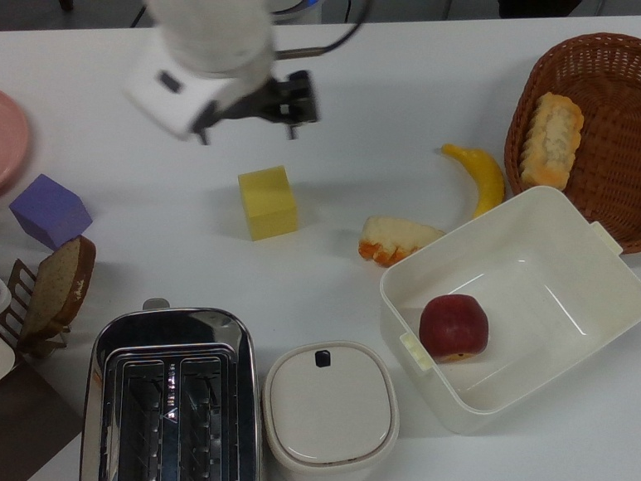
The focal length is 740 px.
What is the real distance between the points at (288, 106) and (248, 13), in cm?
22.2
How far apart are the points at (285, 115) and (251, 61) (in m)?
0.15
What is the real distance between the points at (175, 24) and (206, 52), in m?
0.04
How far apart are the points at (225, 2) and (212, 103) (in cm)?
11.8
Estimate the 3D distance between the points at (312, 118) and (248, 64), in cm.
16.4
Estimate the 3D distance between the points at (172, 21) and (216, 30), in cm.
3.0
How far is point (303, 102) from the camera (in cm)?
69.7
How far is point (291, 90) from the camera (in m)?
0.69
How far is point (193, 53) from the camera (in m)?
0.55
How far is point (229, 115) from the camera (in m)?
0.66
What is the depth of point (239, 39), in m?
0.54
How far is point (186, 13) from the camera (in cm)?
49.1
